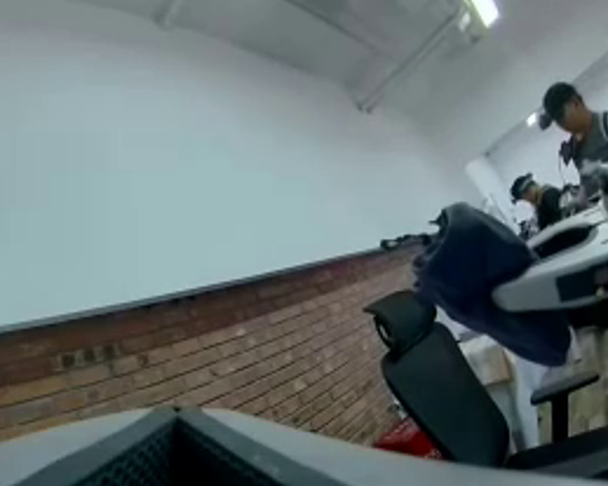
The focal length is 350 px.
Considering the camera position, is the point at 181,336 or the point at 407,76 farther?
the point at 407,76

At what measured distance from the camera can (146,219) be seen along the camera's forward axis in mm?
1044

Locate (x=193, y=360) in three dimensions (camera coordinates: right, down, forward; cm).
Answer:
(-34.9, 39.9, 111.6)

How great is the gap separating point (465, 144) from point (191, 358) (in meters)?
4.920

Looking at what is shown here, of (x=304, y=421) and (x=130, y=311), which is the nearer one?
(x=130, y=311)

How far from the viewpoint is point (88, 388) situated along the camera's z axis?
2.665 ft

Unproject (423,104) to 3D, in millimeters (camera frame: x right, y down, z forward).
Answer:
(1622, -1759, 4699)

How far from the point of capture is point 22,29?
0.964 meters

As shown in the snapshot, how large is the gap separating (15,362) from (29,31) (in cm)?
128.0

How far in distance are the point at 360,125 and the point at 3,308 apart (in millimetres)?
3005

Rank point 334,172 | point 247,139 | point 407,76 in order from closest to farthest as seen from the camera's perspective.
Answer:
point 247,139 < point 334,172 < point 407,76

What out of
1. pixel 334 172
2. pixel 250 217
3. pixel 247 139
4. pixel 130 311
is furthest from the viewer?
pixel 334 172

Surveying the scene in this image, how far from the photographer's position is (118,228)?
947 mm

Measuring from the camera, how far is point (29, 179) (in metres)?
0.778

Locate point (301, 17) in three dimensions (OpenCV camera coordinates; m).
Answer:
(0.076, -1.588, 2.360)

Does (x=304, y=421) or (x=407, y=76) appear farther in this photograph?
(x=407, y=76)

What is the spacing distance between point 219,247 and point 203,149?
1.537ft

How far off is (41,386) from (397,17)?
3.556 metres

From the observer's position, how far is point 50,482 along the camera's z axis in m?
0.051

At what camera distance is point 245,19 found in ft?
6.854

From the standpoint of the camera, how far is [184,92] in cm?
151.5

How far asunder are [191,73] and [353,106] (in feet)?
6.377

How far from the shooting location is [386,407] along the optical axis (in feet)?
5.976
